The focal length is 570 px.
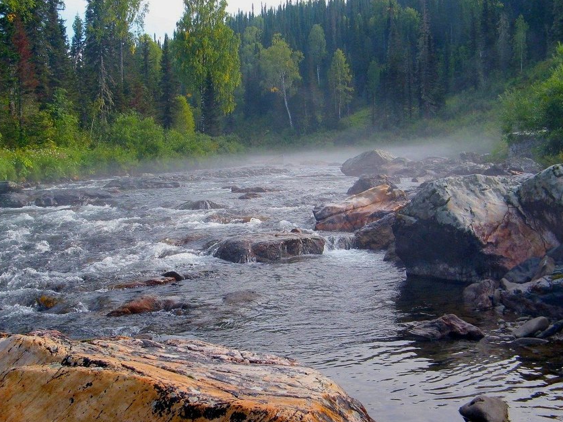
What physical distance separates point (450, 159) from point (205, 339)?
35.5 metres

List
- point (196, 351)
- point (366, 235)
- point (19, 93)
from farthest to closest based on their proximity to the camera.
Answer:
point (19, 93) > point (366, 235) > point (196, 351)

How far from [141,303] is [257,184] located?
22539 mm

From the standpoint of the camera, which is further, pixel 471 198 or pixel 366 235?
pixel 366 235

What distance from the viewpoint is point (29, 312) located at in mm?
10550

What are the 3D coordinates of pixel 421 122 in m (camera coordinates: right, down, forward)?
(17.41, -11.06, 72.70)

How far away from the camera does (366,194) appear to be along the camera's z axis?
765 inches

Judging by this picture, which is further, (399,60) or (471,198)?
(399,60)

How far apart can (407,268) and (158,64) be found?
68119 mm

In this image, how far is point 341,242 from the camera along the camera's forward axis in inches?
633

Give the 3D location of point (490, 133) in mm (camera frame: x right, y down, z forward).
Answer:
(18355, -6779, 51438)

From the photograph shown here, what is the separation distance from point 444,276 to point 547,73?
5101 cm

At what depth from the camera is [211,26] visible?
56.8m

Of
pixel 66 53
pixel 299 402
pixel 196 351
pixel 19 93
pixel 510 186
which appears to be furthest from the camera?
pixel 66 53

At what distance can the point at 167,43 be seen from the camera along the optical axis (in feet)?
246

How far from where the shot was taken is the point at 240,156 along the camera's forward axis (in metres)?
59.5

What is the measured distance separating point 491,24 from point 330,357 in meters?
76.6

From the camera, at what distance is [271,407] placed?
343 centimetres

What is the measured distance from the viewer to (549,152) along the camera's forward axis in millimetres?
23765

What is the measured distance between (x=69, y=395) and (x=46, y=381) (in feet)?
0.79

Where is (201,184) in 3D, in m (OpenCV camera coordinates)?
(-4.91, -1.59, 34.65)

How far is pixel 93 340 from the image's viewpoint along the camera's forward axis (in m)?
4.99
